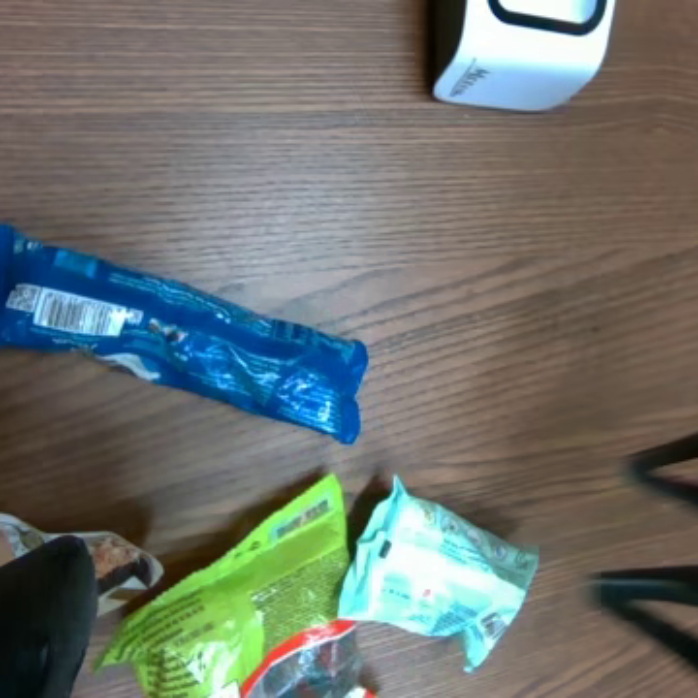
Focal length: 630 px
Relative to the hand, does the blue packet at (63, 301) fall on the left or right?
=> Left.
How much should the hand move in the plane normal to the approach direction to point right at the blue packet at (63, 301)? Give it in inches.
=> 6.4 in left; 1.3 in down.
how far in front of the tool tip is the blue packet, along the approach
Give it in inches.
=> 7.7 in.
